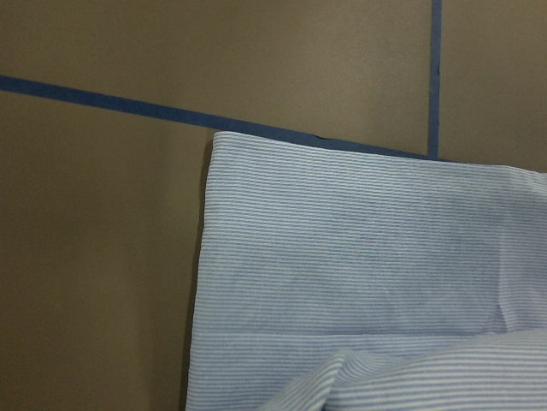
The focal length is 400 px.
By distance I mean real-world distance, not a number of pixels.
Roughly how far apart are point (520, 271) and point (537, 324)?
4.3 centimetres

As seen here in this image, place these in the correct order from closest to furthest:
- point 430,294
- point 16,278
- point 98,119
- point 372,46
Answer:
point 16,278, point 98,119, point 430,294, point 372,46

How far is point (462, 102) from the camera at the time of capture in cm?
33.5

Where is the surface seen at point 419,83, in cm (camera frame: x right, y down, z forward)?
(12.0, -10.3, 32.8)

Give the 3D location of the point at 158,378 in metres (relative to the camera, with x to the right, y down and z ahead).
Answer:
(-0.075, 0.111, 0.258)

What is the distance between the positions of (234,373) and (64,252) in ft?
0.442

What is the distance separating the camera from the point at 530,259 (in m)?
0.324

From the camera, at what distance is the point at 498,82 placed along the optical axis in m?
0.347

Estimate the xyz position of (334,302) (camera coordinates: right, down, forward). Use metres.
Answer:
(0.043, 0.066, 0.279)

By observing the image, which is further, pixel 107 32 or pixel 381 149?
pixel 381 149

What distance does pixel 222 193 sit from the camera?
0.273 metres

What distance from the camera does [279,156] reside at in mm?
285

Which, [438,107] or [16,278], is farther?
[438,107]

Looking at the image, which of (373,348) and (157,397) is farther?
(373,348)

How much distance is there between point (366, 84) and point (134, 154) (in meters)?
0.185

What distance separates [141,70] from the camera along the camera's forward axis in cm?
27.8

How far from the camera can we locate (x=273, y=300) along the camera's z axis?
10.61 inches

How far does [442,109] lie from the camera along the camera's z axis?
0.330 meters

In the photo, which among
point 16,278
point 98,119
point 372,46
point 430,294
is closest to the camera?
point 16,278

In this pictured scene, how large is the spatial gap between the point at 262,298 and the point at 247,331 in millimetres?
24

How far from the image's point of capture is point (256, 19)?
302 millimetres

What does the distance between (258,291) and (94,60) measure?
19.3 cm

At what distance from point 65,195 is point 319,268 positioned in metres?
0.176
